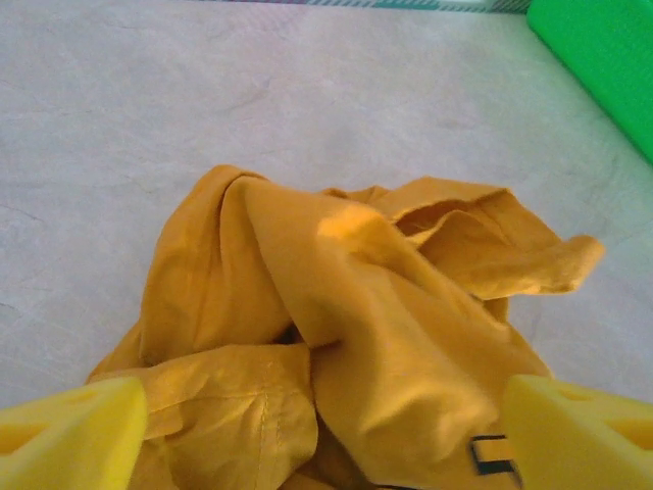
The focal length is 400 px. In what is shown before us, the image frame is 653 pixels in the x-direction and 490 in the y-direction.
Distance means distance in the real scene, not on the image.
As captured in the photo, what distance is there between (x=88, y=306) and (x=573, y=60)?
53.7cm

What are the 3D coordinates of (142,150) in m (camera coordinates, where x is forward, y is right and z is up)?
(0.274, -0.122, 0.066)

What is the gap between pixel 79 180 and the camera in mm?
251

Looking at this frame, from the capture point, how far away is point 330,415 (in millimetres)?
180

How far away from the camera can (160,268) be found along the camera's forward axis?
194 millimetres

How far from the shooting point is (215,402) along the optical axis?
0.17 m

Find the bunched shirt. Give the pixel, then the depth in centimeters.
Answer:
(347, 337), 17.9 centimeters

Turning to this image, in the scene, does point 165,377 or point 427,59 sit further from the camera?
point 427,59

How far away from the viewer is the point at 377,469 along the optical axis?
7.12 inches

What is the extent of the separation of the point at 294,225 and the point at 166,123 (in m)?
0.17

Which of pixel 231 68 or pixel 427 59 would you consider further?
pixel 427 59

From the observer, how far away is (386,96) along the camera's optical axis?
364 millimetres

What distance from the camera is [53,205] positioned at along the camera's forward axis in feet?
0.78

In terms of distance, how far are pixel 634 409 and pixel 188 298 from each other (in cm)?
17.2

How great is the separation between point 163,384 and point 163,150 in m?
0.18

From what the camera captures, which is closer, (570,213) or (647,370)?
(647,370)

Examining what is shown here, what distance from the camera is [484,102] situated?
395 millimetres

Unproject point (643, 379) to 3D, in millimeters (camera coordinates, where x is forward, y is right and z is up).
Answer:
(269, 219, -90)
